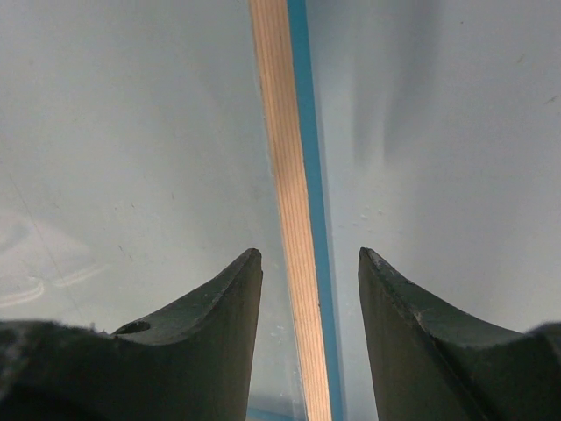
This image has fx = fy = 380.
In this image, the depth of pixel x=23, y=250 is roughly 28 centimetres.
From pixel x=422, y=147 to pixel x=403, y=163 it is 1 centimetre.
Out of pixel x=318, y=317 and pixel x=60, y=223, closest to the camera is pixel x=318, y=317.
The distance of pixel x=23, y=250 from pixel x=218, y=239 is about 17 centimetres.
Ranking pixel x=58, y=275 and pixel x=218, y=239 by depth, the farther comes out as pixel x=58, y=275.
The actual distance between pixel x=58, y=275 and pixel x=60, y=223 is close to 5 centimetres.
